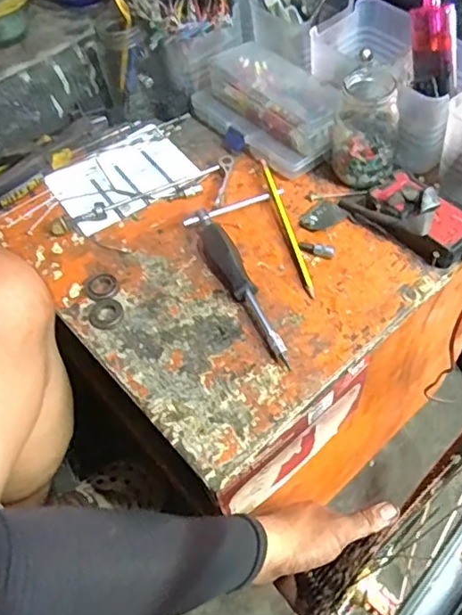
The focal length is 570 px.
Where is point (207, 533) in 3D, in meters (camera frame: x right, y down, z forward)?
(-0.018, 0.183, 0.470)

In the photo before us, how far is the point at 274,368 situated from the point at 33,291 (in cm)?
20.2

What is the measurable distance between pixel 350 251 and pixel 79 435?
1.888 feet

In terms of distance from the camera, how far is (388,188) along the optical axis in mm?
549

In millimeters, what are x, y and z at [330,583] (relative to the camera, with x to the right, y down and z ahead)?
(93, 255, 526)

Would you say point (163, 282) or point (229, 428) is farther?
point (163, 282)

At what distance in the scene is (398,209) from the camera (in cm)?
53.7

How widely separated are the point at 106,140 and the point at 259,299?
28.6 centimetres

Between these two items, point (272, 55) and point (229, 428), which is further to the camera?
point (272, 55)

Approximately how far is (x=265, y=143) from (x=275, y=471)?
1.125ft

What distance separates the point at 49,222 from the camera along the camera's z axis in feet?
1.97

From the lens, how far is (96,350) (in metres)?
0.52

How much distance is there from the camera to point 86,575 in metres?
0.39

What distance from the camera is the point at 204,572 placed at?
457 millimetres

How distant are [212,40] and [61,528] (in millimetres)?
509

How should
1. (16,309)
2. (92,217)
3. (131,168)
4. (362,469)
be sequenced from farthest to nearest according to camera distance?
(362,469), (131,168), (92,217), (16,309)

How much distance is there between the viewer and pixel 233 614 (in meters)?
0.81

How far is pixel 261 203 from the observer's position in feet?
1.93

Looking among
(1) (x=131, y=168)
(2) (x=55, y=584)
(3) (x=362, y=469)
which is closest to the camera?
(2) (x=55, y=584)

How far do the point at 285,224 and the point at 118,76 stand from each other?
270 mm

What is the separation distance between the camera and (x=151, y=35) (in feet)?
2.00

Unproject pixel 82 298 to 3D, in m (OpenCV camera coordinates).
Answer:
(-0.136, -0.009, 0.548)

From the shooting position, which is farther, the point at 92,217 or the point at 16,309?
the point at 92,217
